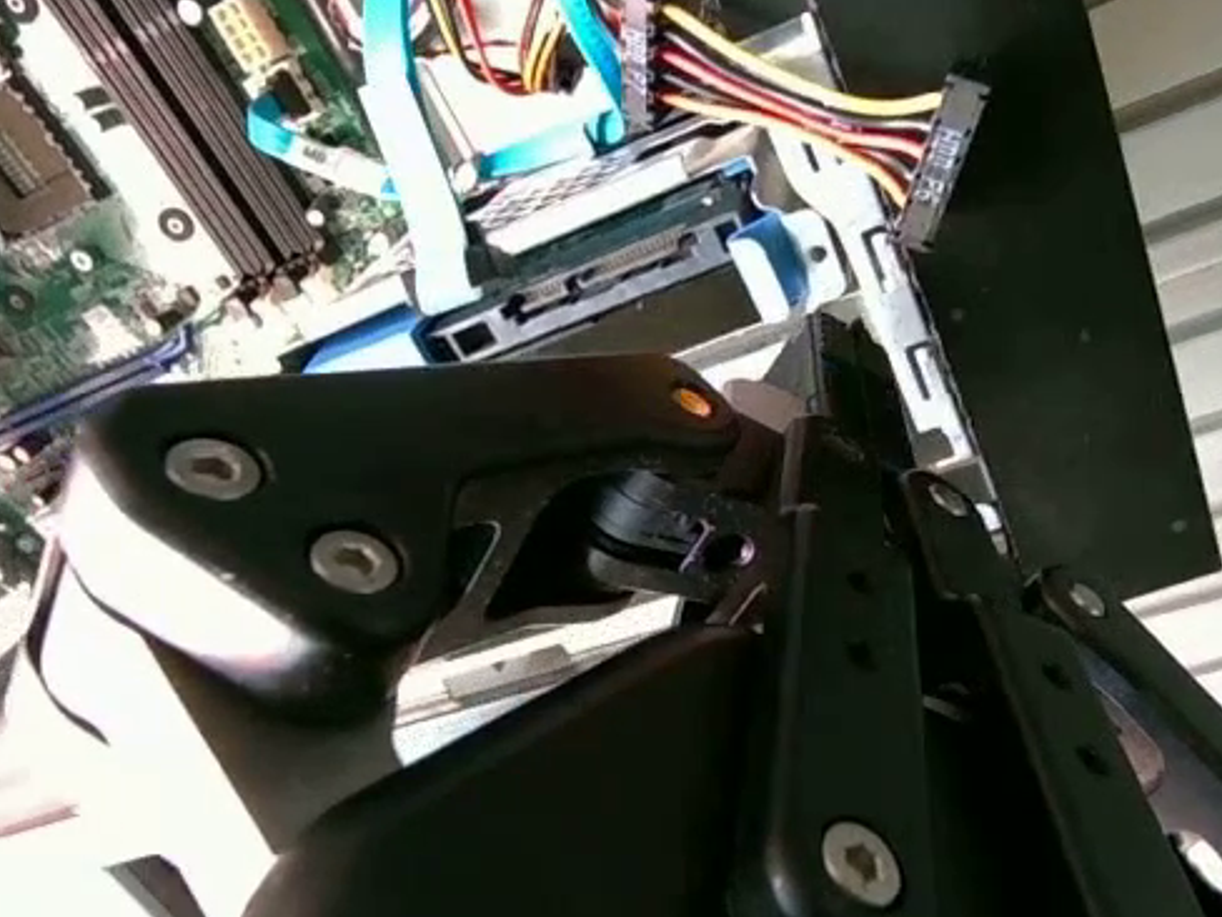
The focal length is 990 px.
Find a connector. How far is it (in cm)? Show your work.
Location: (965, 96)
Opposite edges: (912, 246), (970, 81)
Apparent size = sqrt((970 - 912)**2 + (246 - 81)**2) = 175 px
Real size ~ 2.3 cm
Distance from the camera = focal length * real size / apparent size = 990 * 2.3 / 175 = 13.0 cm
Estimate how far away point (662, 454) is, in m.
0.11
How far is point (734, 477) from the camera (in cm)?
11.8
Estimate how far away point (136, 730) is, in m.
0.07
